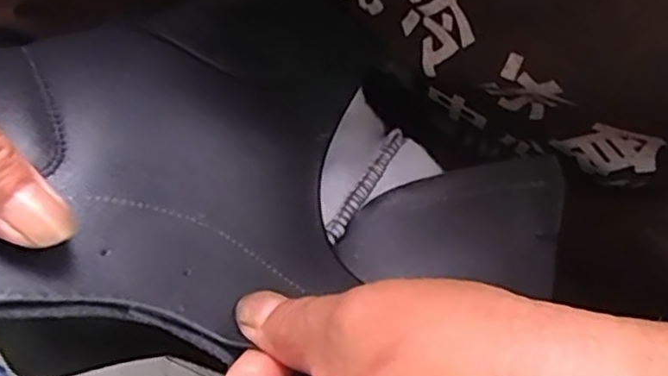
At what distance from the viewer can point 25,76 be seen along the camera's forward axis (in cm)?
22.9

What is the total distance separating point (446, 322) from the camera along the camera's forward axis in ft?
0.496

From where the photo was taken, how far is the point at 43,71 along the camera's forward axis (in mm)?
233

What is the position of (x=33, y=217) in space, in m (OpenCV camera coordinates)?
(-0.079, 0.008, 0.181)

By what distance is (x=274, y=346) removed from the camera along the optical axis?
0.195m

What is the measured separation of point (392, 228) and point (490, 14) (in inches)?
3.42

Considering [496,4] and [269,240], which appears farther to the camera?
[269,240]

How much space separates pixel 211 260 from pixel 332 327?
6.4cm

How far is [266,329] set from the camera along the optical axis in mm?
200

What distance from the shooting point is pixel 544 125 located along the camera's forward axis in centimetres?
25.5

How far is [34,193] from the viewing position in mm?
183

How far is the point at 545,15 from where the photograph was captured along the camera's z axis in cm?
19.5

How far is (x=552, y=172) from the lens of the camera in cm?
24.2

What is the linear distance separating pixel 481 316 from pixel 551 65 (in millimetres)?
98

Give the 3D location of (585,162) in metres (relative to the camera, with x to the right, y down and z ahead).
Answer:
(0.104, -0.010, 0.257)

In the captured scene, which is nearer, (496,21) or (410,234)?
(496,21)

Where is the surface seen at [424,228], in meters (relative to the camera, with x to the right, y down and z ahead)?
(0.036, 0.016, 0.248)

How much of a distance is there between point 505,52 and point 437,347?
4.70 inches

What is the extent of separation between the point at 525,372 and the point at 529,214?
0.374ft

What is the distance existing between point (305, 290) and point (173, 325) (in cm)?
4.7

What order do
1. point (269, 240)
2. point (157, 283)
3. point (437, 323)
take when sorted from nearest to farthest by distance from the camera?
point (437, 323)
point (157, 283)
point (269, 240)

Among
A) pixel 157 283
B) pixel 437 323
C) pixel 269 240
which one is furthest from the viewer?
pixel 269 240

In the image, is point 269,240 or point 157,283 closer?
point 157,283
